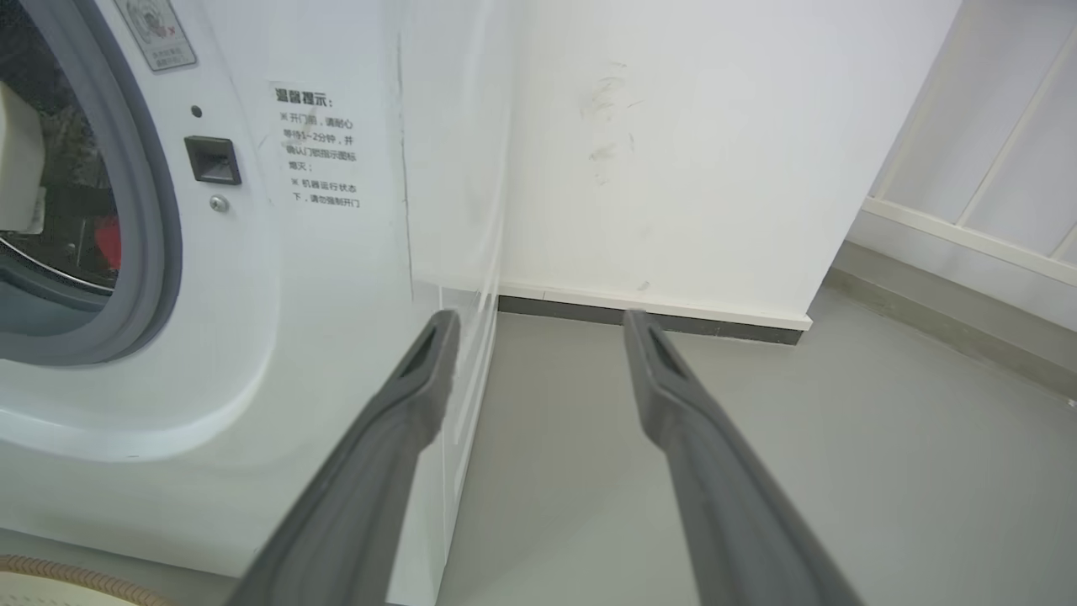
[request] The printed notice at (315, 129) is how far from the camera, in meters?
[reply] approximately 0.165 m
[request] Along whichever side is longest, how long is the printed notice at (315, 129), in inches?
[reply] approximately 1.8 in
